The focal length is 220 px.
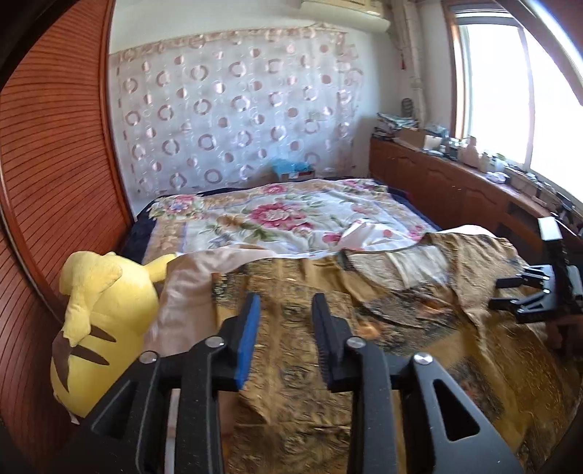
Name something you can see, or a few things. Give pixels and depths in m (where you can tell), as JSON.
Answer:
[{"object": "reddish slatted wooden headboard", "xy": [54, 182]}, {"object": "brown wooden cabinet", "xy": [455, 182], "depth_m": 1.147}, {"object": "mustard-brown paisley-print shirt", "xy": [400, 302], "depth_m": 0.250}]

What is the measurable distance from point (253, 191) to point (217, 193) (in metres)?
0.21

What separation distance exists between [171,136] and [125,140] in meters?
0.44

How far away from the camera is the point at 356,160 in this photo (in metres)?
2.06

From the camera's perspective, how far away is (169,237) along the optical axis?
827 mm

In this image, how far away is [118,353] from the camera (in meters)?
0.28

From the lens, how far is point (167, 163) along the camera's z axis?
1644mm

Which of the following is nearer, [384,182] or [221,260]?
[221,260]

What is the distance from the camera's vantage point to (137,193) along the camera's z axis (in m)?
1.69

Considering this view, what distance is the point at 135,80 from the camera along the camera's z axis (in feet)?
3.77

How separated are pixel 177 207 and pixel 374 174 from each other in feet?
6.04

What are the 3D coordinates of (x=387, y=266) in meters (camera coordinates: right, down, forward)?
(0.153, 0.032, 0.313)

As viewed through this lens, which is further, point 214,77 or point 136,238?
point 214,77

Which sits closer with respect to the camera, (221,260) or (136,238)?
(221,260)

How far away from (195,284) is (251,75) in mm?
1853

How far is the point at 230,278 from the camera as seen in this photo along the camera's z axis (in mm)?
251

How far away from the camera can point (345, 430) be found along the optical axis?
0.433 ft

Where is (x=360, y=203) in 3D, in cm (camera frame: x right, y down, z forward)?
(39.0, -22.0, 112.6)
